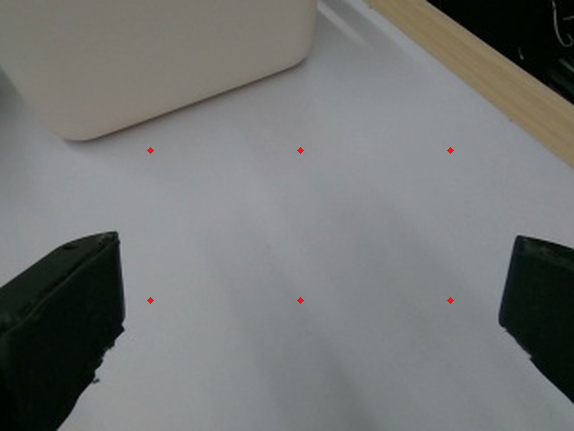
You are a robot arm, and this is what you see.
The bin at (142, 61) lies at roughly 0.273 m from the camera.
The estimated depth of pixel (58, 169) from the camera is 0.294 m.
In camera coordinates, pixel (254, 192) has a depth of 0.289 m.
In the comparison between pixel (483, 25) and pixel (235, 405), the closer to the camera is pixel (235, 405).
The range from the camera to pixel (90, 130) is 0.295 m.
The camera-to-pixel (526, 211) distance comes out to 0.290 m.
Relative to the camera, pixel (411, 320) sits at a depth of 0.242 m.
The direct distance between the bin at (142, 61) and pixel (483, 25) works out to 1.303 m.
